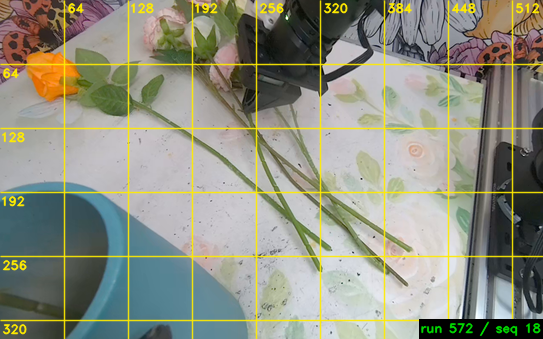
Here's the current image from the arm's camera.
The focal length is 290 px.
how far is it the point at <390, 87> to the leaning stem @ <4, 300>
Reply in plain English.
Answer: I'd say 49.2 centimeters.
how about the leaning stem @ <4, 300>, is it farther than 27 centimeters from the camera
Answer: no
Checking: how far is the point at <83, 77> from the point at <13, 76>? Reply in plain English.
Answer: Roughly 16.7 centimeters in a straight line.
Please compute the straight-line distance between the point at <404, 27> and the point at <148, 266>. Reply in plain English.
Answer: About 61.3 centimeters apart.
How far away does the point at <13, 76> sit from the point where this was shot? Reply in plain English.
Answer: I'd estimate 55.2 centimeters.
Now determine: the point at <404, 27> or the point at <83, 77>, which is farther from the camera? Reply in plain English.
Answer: The point at <404, 27> sits farther back.
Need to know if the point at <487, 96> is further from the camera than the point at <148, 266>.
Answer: yes
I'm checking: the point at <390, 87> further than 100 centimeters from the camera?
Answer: no
